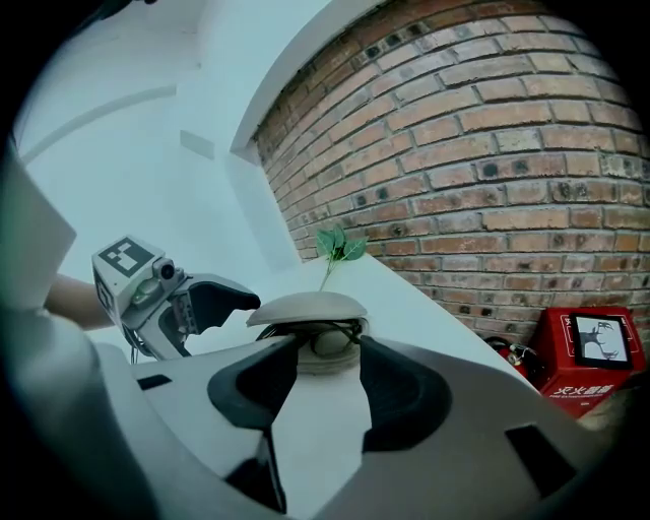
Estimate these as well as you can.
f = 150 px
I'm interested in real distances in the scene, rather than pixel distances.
How far does the spot at [436, 158] sit from the spot at [438, 145]? Tell me briefly.
approx 3.3 cm

From where the camera sits, does the spot at [438, 145] lie nearer than the spot at [333, 370]?
No.

Report the depth value at the spot at [373, 324]. Tell me briefly.
20.3 cm or so.

Which is more close to camera, the spot at [196, 300] or the spot at [324, 213]? Tell me briefly.
The spot at [196, 300] is in front.

I need to know: is the spot at [235, 232] nearer the camera than the spot at [436, 158] is?
No.

